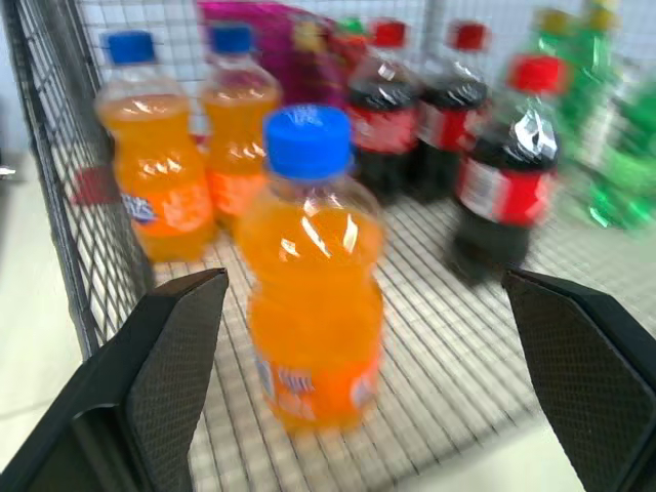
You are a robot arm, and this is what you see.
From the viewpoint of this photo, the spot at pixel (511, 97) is 24.2 centimeters away.
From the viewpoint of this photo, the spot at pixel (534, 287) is 8.8 centimeters away.
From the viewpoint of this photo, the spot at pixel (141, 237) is 30.4 centimeters away.
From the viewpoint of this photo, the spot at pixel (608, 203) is 36.1 centimeters away.
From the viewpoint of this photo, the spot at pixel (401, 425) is 21.2 centimeters away.
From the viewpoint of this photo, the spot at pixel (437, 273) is 31.7 centimeters away.
